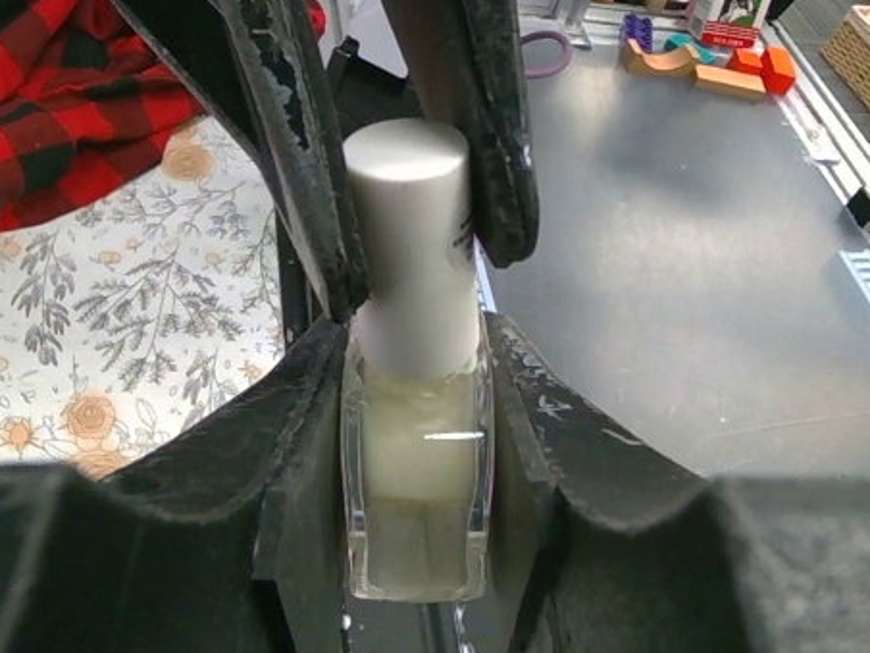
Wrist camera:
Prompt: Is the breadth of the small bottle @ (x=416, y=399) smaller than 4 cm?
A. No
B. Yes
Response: B

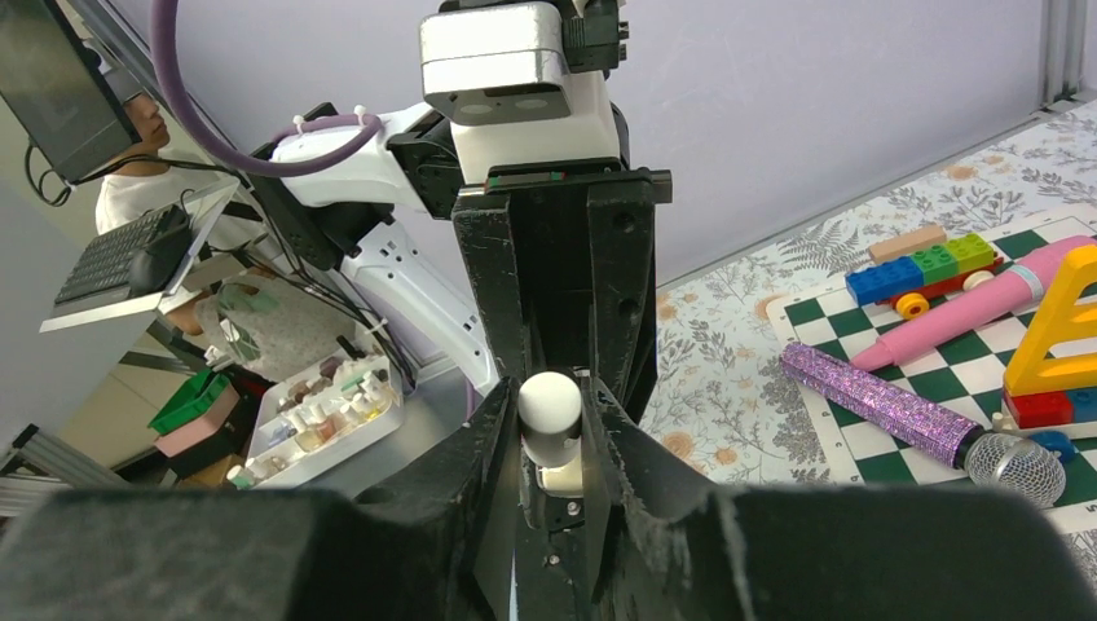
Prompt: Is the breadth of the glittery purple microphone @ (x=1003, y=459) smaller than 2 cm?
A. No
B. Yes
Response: A

